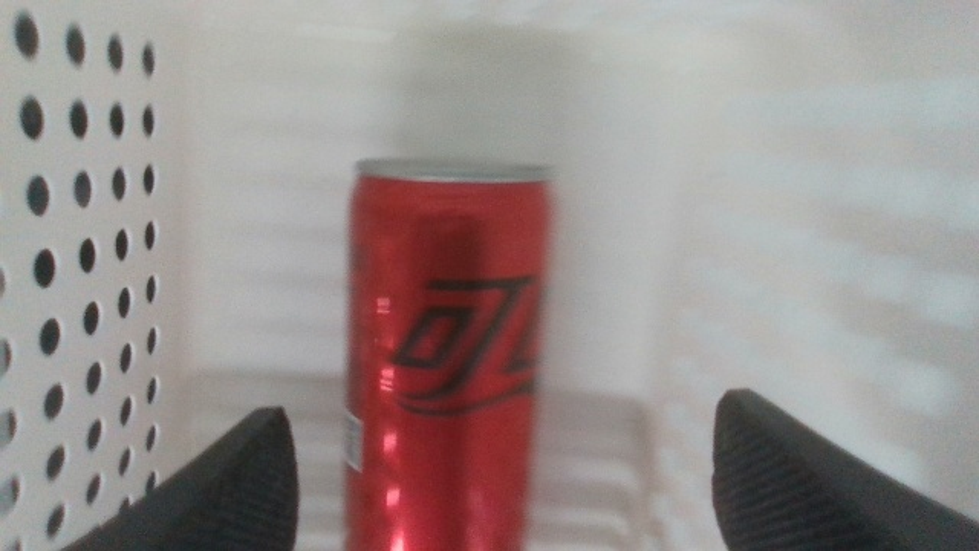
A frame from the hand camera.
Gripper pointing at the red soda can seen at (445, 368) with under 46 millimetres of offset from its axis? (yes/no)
Yes.
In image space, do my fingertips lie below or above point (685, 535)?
Above.
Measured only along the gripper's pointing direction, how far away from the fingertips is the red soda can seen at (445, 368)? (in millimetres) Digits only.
57
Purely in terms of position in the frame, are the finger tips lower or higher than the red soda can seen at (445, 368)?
Lower.
